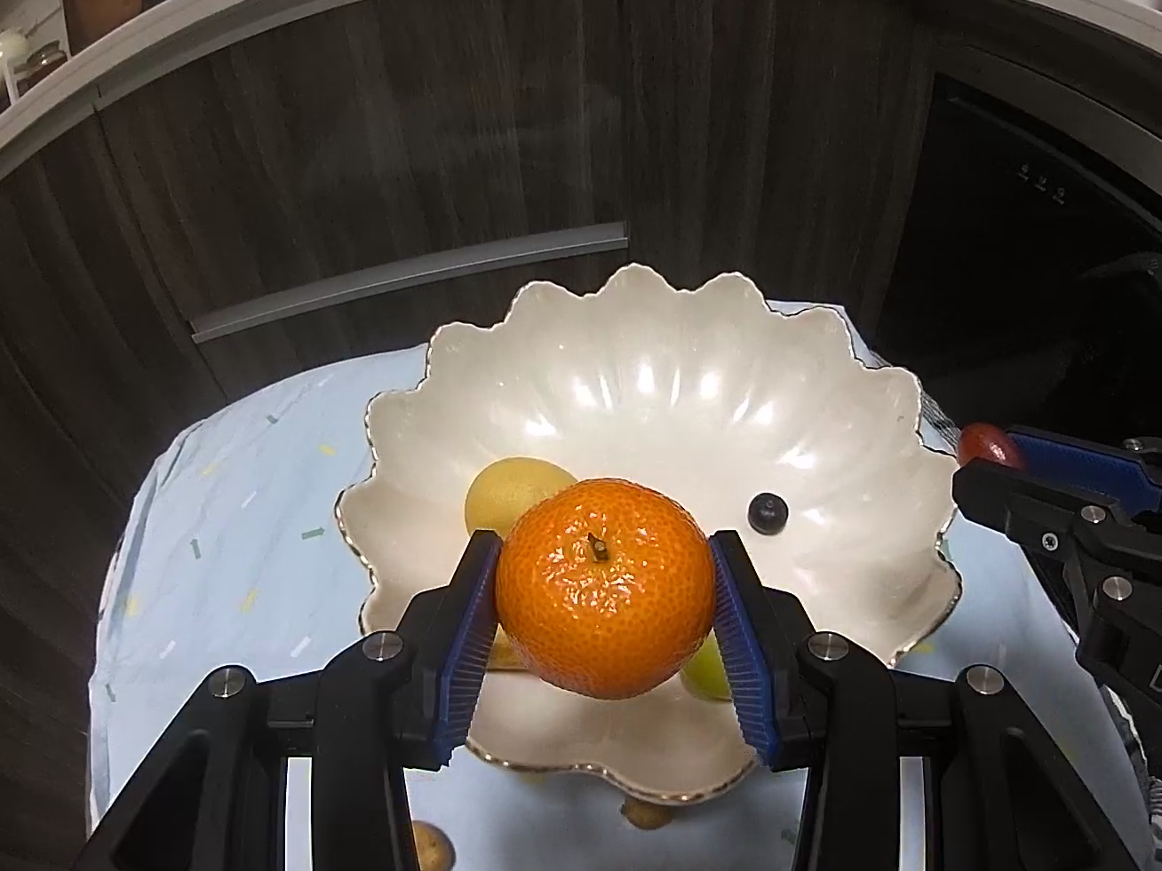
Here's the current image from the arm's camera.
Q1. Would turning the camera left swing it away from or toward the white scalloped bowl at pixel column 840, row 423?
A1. away from

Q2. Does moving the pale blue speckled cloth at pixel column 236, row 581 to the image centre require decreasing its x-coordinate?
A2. no

